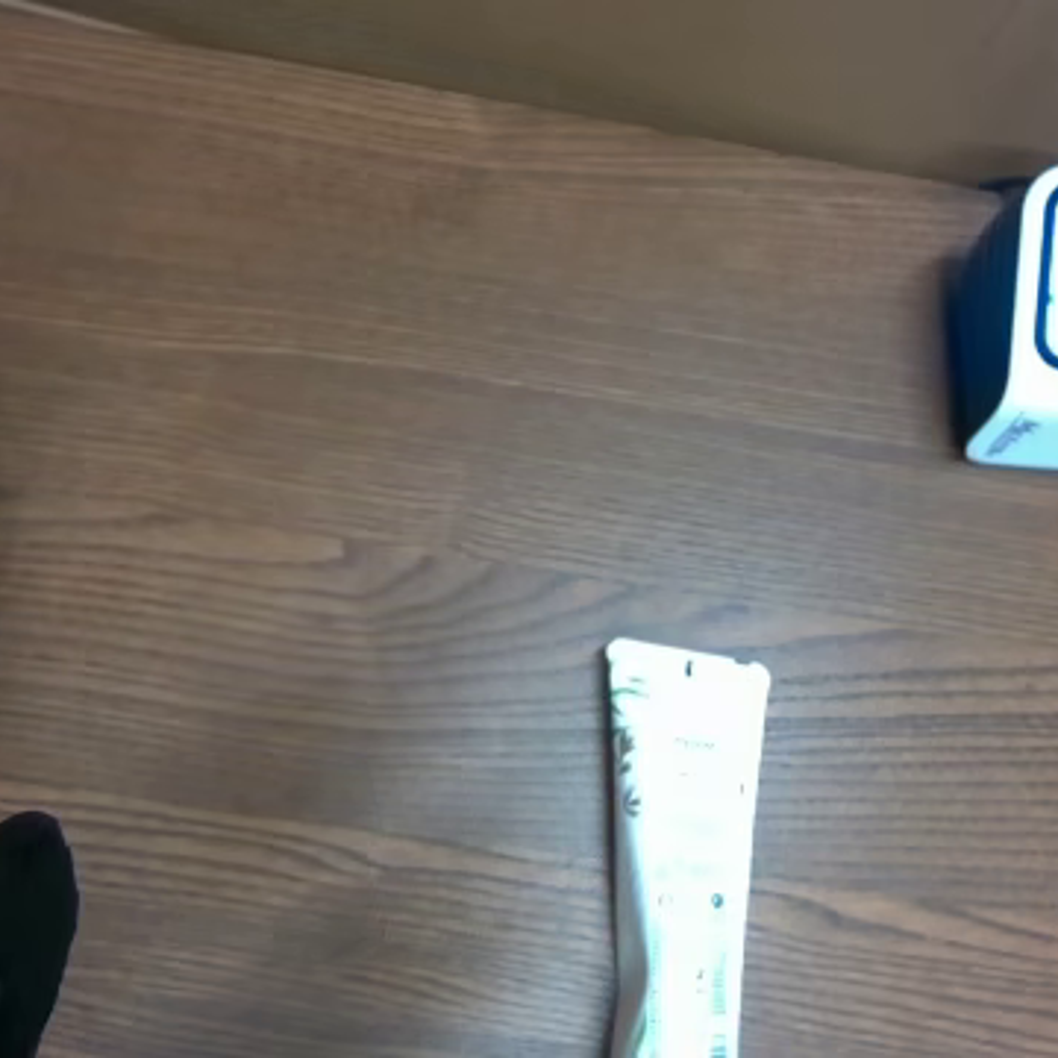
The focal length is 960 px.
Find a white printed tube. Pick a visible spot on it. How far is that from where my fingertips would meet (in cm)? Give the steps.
Where the fingertips would meet: at (551, 869), depth ~ 9.5 cm
White printed tube: at (683, 695), depth ~ 42.1 cm
Ahead = object depth - fingertip depth = 42.1 - 9.5 = 32.6 cm
Right of the fingertips ~ 5.5 cm
Down from the fingertips ~ 3.8 cm
Total distance = sqrt(ahead**2 + right**2 + down**2) = sqrt(32.6**2 + 5.5**2 + 3.8**2) = 33.3 cm
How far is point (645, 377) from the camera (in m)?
0.474
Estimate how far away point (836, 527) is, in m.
0.461
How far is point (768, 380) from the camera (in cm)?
48.1
